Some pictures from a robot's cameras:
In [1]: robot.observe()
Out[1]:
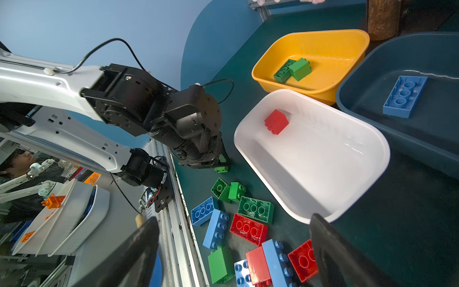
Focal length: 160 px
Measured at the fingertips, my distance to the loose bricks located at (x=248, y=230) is 9 inches.
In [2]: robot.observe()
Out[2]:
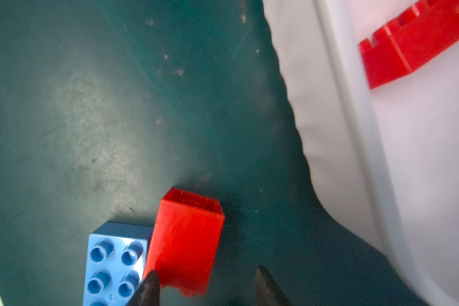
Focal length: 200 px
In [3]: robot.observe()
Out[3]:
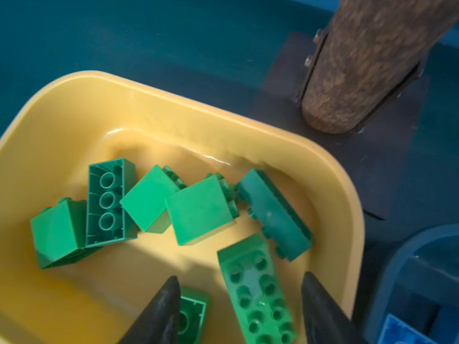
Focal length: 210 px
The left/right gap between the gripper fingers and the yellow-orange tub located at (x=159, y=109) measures 2 inches to the left.
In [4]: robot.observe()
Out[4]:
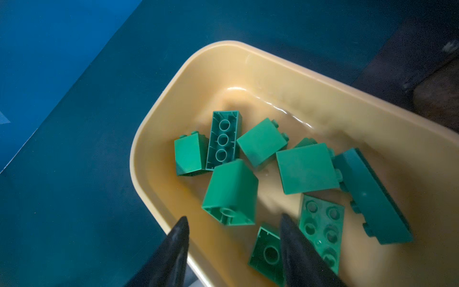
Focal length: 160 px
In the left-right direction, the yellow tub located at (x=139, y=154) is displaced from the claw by 4 inches to the left.
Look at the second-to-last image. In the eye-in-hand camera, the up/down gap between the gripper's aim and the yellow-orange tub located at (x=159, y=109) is 2 inches up.
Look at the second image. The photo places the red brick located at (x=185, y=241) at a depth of 4 inches.
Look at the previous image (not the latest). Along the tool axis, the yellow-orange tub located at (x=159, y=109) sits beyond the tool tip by 4 inches.
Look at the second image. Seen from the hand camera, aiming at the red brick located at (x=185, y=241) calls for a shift up.
